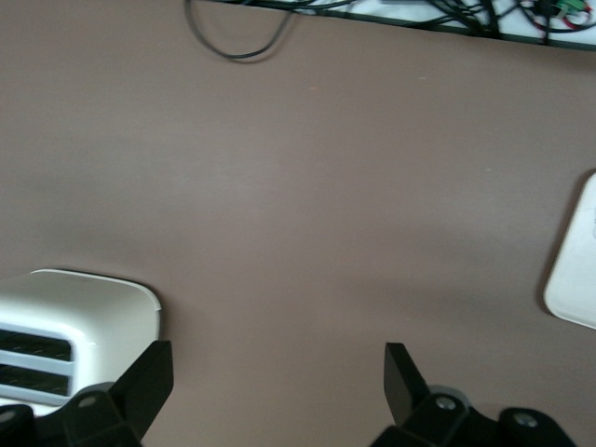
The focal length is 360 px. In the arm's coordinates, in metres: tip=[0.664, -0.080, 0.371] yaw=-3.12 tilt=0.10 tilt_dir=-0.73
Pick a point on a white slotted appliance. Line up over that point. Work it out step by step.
White slotted appliance: at (55, 320)
Going straight down, the gripper lands at: (312, 263)
Gap right in the image ≈ -0.286 m
Gap up in the image ≈ -0.044 m
Image right, in the arm's axes = (cos(yaw), sin(yaw)) = (cos(-3.12), sin(-3.12)) = (-1.000, -0.022)
Image up, in the arm's axes = (-sin(yaw), cos(yaw)) = (0.022, -1.000)
Move = gap right × image right + gap up × image up = -0.286 × (-1.000, -0.022) + (-0.044) × (0.022, -1.000) = (0.285, 0.050) m
New position = tip + move = (0.664, -0.080) + (0.285, 0.050) = (0.949, -0.030) m
Distance to move = √(0.285² + 0.050²) = 0.289 m
Lined up already (within 0.02 m)? 0.289 ≥ 0.02, so no
